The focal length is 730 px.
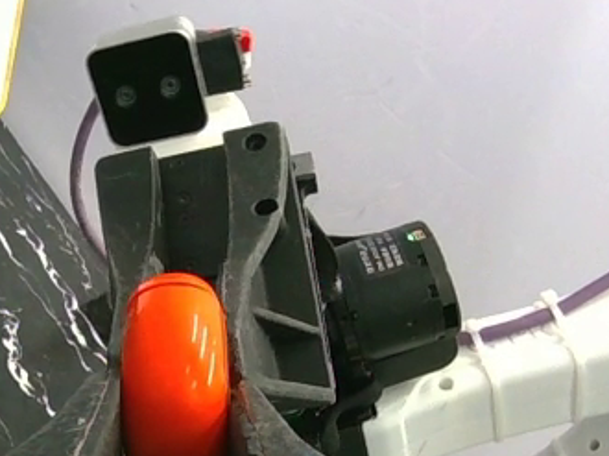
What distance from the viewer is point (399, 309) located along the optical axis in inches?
12.74

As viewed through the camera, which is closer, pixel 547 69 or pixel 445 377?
pixel 445 377

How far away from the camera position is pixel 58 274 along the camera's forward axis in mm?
576

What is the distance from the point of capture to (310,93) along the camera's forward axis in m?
0.70

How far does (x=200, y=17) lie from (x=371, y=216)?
0.25m

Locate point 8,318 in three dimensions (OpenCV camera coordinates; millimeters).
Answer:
(-201, 61, 468)

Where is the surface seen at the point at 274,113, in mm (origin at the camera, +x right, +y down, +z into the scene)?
(-31, -106, 701)

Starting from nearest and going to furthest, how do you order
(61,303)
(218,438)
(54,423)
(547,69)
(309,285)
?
(54,423) < (218,438) < (309,285) < (61,303) < (547,69)

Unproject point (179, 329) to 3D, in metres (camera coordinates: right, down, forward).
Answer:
(-0.023, 0.019, 0.134)

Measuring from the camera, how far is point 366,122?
0.71m

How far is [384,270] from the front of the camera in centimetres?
32.6

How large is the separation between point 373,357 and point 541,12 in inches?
18.00

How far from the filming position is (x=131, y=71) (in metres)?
0.27

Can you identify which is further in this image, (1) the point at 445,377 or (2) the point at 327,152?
(2) the point at 327,152

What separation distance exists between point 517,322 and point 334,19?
383 mm

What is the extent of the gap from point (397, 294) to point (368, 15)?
42.0 centimetres

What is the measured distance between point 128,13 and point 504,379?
482 millimetres

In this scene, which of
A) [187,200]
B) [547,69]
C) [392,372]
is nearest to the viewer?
[187,200]

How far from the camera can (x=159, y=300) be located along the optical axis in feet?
0.46

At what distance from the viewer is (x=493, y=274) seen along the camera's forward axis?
2.436ft

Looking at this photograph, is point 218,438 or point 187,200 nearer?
point 218,438

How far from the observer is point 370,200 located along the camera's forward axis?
2.381 ft

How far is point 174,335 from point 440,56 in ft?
1.98
